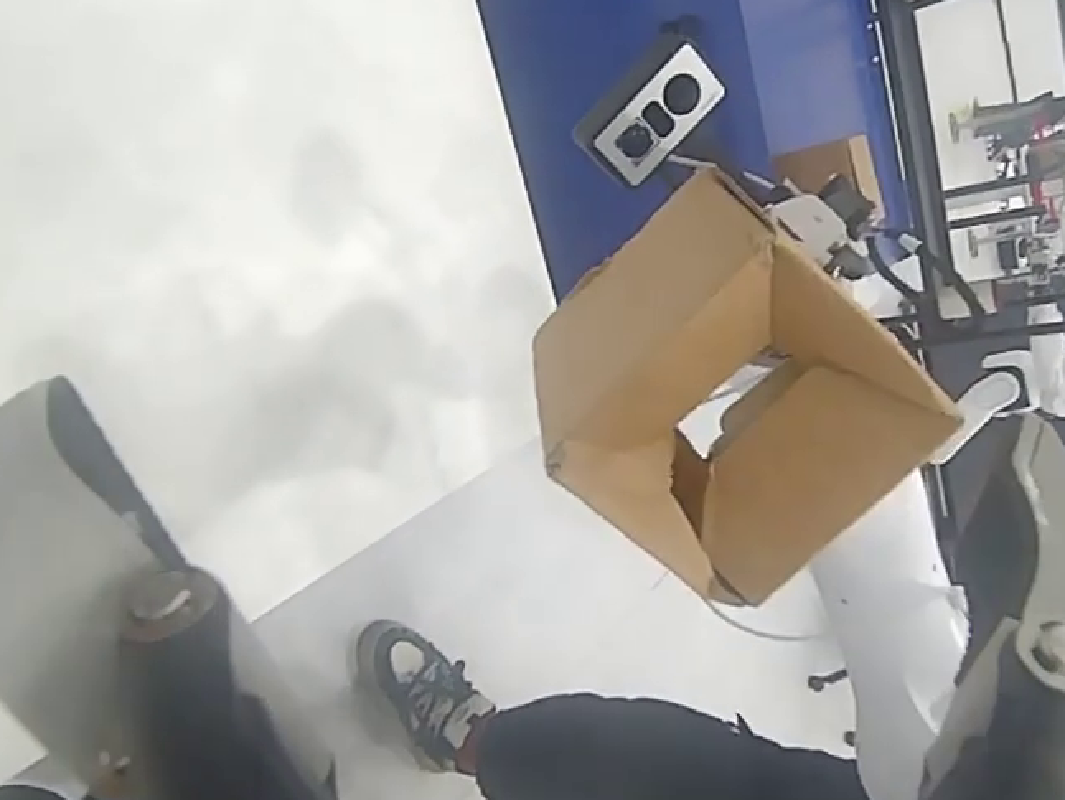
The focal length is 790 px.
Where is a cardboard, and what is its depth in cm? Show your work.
Position in the image: (711, 292)
Endpoints: (605, 518), (839, 285)
Apparent span = sqrt((839 - 605)^2 + (518 - 285)^2) = 330 px
Physical span ≈ 8.3 cm
Distance from the camera = focal length * physical span / apparent span = 790 * 8.3 / 330 = 19.9 cm
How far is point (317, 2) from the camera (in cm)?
46.4
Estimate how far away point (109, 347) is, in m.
0.34
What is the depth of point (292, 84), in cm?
44.3
